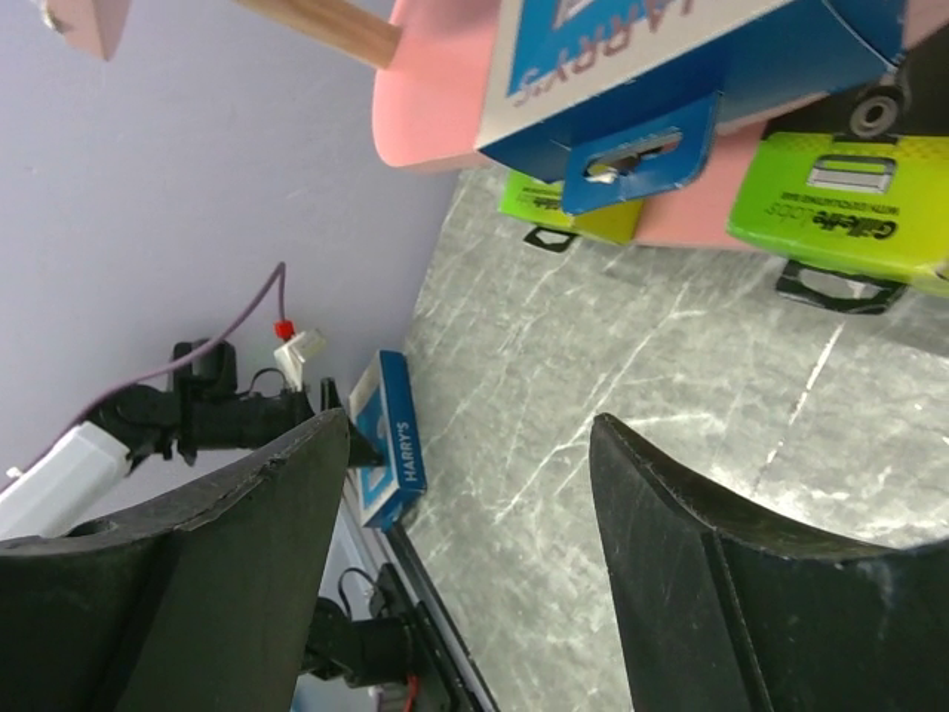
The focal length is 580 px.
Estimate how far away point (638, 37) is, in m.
0.138
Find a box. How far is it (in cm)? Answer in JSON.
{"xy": [380, 401], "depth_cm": 71.5}
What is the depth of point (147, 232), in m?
0.621
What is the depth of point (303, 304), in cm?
72.6
